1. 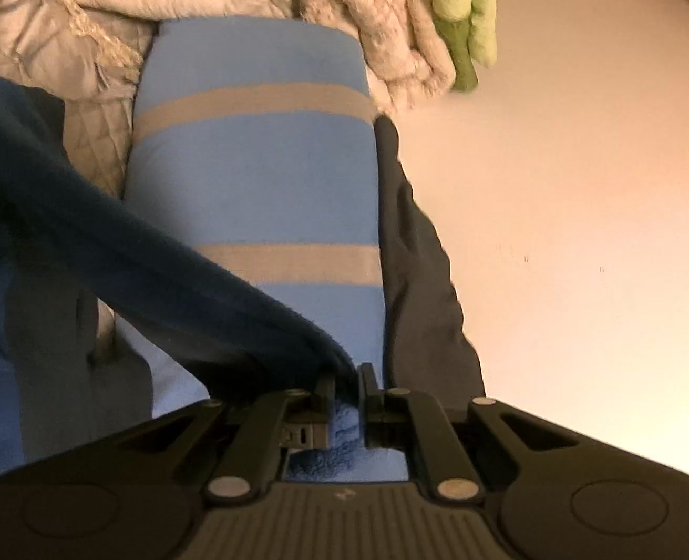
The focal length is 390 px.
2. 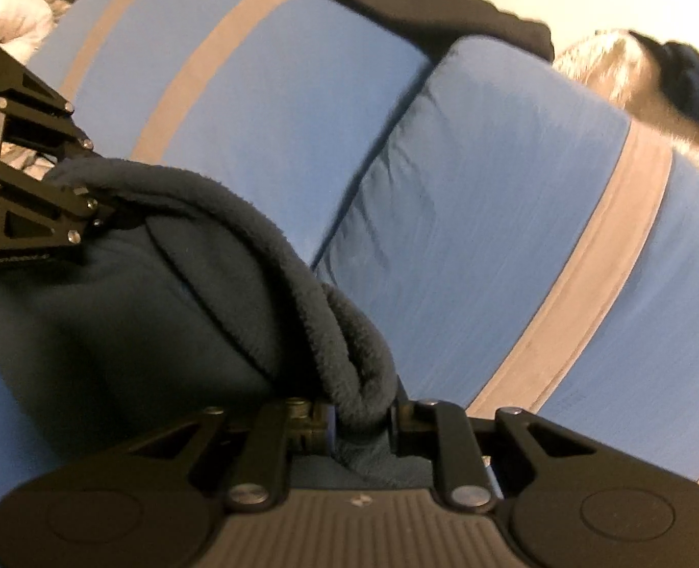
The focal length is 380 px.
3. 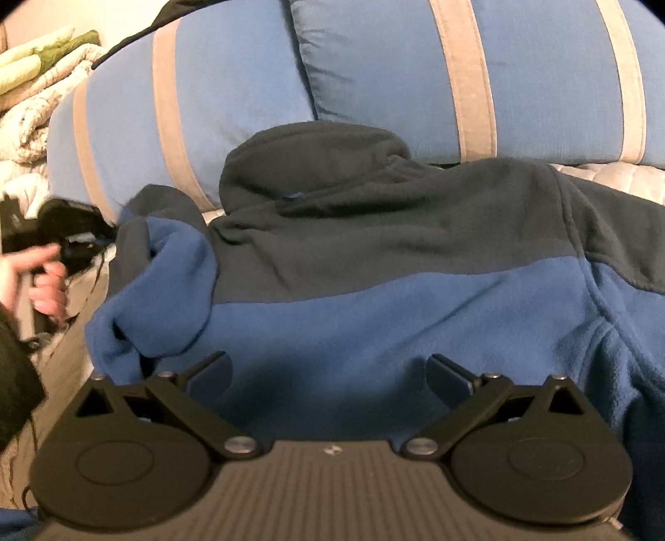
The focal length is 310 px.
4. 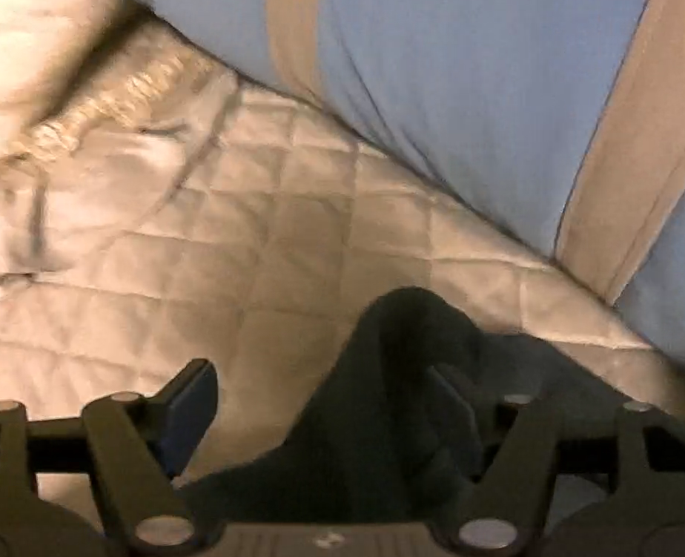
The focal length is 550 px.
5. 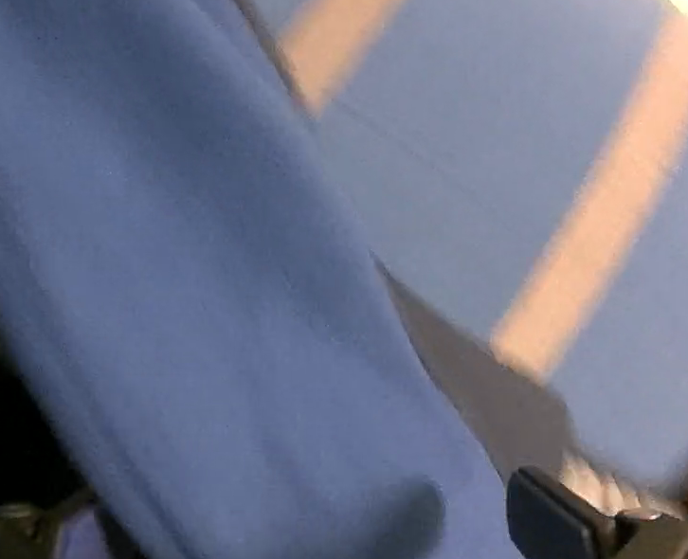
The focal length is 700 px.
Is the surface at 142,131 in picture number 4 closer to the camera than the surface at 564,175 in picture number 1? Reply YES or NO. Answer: YES
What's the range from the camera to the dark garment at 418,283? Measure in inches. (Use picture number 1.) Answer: About 18.5 in
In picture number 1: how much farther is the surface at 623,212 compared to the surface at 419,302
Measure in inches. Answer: About 8.5 in
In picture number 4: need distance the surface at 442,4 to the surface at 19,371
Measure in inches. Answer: About 10.5 in
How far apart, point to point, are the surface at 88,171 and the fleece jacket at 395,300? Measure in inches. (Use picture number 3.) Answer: About 21.8 in
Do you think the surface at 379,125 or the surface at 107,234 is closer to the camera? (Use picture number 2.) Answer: The surface at 107,234
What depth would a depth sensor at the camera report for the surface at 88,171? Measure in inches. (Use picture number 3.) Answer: About 15.7 in
